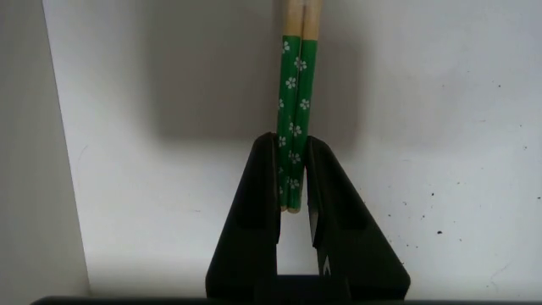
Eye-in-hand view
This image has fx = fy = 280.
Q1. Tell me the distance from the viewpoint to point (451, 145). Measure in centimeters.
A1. About 14.1 centimeters from the camera.

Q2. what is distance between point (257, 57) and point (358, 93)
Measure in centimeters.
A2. Looks like 5.0 centimeters.

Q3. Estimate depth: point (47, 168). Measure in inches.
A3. The camera is 4.9 inches from point (47, 168).

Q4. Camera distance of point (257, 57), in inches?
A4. That's 4.8 inches.

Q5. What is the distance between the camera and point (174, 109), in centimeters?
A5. About 13.0 centimeters from the camera.

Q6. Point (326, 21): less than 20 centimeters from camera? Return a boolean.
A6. true

